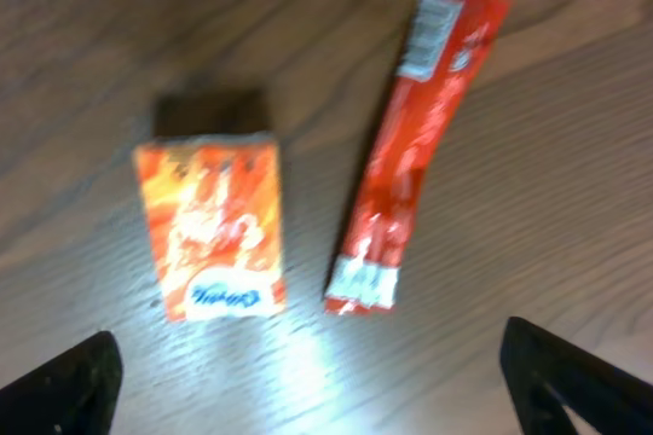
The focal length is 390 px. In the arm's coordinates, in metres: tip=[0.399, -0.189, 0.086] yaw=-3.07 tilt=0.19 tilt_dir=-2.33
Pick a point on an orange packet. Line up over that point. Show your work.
Orange packet: pixel (211, 230)
Going straight down, the gripper lands at: (279, 259)
Offset right in the image ≈ -0.025 m
Offset up in the image ≈ 0.013 m
Image right, in the arm's axes = (cos(yaw), sin(yaw)) = (cos(-3.07), sin(-3.07)) = (-0.997, -0.072)
Image up, in the arm's axes = (-sin(yaw), cos(yaw)) = (0.072, -0.997)
Move = offset right · image right + offset up · image up = -0.025 · (-0.997, -0.072) + 0.013 · (0.072, -0.997) = (0.026, -0.011) m
New position = tip + move = (0.399, -0.189) + (0.026, -0.011) = (0.425, -0.200) m
Length of the move = √(0.026² + (-0.011)²) = 0.028 m
Lined up to begin with (within 0.02 m)? 0.028 ≥ 0.02, so no
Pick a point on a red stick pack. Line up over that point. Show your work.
Red stick pack: pixel (419, 144)
Going straight down, the gripper lands at: (279, 259)
Offset right in the image ≈ 0.062 m
Offset up in the image ≈ 0.041 m
Image right, in the arm's axes = (cos(yaw), sin(yaw)) = (cos(-3.07), sin(-3.07)) = (-0.997, -0.072)
Image up, in the arm's axes = (-sin(yaw), cos(yaw)) = (0.072, -0.997)
Move = offset right · image right + offset up · image up = 0.062 · (-0.997, -0.072) + 0.041 · (0.072, -0.997) = (-0.059, -0.045) m
New position = tip + move = (0.399, -0.189) + (-0.059, -0.045) = (0.340, -0.234) m
Length of the move = √((-0.059)² + (-0.045)²) = 0.074 m
Lined up to begin with (within 0.02 m)? 0.074 ≥ 0.02, so no
